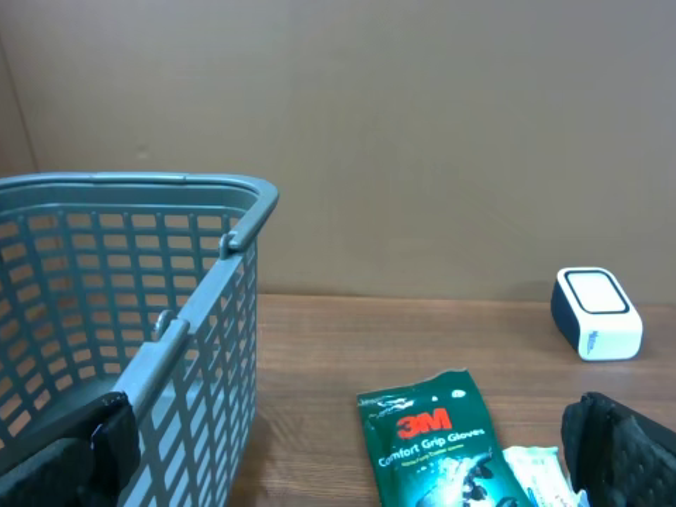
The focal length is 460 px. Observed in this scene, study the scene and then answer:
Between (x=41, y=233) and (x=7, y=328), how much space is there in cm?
11.0

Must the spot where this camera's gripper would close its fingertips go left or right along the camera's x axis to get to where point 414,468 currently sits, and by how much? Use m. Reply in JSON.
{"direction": "right", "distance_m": 0.072}

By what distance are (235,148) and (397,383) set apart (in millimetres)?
422

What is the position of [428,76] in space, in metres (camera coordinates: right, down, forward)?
(0.127, -0.246, 0.631)

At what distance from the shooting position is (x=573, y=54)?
59.7 cm

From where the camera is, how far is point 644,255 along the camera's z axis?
0.706m

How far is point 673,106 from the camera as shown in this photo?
60.9 cm

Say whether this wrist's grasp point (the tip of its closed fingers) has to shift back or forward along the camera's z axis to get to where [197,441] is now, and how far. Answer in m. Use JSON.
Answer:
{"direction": "forward", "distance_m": 0.222}

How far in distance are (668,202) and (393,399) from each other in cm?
51.7

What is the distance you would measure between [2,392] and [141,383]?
417 mm

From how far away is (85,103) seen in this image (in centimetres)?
70.6

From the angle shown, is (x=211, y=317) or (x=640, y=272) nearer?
(x=211, y=317)

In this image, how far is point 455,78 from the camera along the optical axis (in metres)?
0.627

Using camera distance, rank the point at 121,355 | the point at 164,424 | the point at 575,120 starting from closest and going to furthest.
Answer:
1. the point at 164,424
2. the point at 121,355
3. the point at 575,120

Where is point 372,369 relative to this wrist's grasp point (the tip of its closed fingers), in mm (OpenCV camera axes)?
(44, 123, 520)

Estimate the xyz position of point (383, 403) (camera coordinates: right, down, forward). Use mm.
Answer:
(55, 177, 535)

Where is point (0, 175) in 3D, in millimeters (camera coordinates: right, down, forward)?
(-515, -119, 716)

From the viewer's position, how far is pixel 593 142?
64.3 centimetres

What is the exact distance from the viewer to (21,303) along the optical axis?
0.484 m

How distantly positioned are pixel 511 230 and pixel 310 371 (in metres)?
0.381

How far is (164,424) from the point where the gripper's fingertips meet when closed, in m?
0.185

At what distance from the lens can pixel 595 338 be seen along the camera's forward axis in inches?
23.65

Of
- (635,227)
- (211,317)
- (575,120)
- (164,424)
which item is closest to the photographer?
(164,424)

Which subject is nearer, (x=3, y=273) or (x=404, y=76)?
(x=3, y=273)

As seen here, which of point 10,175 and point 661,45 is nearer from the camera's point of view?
point 661,45

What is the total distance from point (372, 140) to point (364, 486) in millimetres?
461

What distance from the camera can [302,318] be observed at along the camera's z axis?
2.399 feet
